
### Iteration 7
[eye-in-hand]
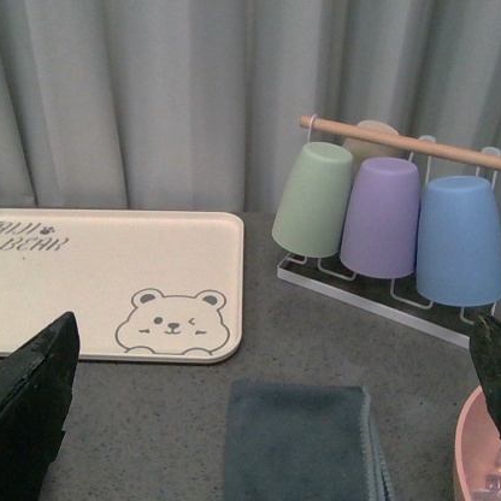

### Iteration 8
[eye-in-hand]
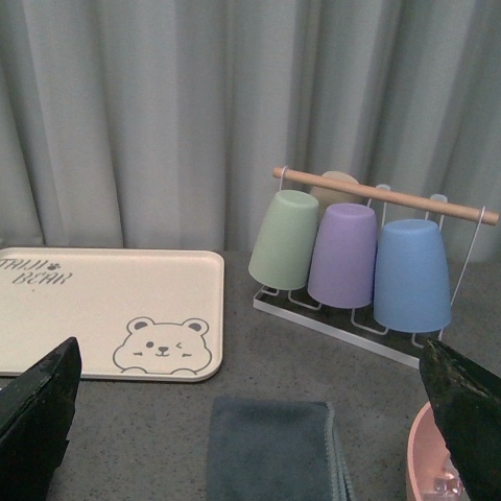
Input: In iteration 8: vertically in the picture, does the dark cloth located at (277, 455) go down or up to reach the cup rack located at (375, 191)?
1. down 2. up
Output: 2. up
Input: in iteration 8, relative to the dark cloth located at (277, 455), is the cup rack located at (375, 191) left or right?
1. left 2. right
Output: 2. right
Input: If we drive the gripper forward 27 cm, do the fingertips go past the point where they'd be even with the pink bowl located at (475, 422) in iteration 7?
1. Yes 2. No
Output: 1. Yes
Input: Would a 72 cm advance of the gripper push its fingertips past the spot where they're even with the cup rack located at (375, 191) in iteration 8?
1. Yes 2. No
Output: 1. Yes
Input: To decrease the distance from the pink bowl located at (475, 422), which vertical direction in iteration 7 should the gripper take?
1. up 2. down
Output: 2. down
